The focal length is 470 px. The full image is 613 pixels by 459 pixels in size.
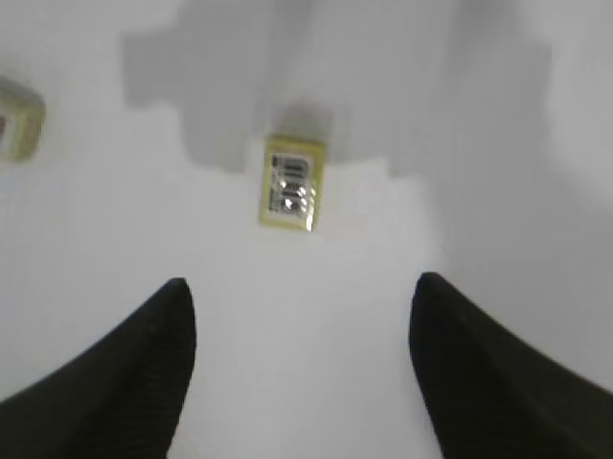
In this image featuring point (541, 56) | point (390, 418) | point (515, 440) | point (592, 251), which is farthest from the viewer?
point (390, 418)

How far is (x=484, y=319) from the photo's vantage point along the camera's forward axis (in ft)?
0.31

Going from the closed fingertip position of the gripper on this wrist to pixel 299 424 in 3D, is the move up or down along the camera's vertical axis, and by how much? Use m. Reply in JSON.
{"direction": "down", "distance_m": 0.072}

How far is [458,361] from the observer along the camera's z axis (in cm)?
9.0

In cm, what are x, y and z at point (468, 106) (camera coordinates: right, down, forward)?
(5.6, -3.7, 16.6)

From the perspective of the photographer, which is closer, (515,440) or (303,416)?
(515,440)

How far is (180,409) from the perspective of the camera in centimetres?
11.0

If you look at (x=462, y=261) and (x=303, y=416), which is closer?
(x=462, y=261)

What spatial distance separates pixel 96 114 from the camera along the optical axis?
17.6 centimetres

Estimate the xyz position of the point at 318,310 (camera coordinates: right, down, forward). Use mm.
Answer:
(4, 41, 196)

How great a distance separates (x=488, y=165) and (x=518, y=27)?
0.05 meters

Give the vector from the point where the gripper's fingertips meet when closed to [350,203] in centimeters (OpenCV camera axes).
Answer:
(1.7, -2.9, 5.9)

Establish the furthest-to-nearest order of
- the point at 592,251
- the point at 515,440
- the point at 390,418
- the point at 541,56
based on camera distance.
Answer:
the point at 390,418 → the point at 592,251 → the point at 541,56 → the point at 515,440

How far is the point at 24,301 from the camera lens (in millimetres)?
204

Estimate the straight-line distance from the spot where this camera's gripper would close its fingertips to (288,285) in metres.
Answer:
0.07

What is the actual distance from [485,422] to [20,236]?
18.9 centimetres

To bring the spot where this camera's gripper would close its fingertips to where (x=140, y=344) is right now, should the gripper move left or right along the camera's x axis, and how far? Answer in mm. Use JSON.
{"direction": "left", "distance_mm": 29}

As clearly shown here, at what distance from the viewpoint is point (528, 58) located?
0.16m

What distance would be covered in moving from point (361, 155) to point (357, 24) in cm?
4.5

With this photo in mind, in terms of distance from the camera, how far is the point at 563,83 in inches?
6.37

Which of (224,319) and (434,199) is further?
(224,319)

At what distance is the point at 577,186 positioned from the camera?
0.17 metres

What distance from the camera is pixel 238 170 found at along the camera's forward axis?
0.18 meters

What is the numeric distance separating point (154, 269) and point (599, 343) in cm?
18.4

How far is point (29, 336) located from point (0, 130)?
93 mm

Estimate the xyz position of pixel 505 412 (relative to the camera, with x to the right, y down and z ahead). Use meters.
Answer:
(0.030, 0.030, 0.071)
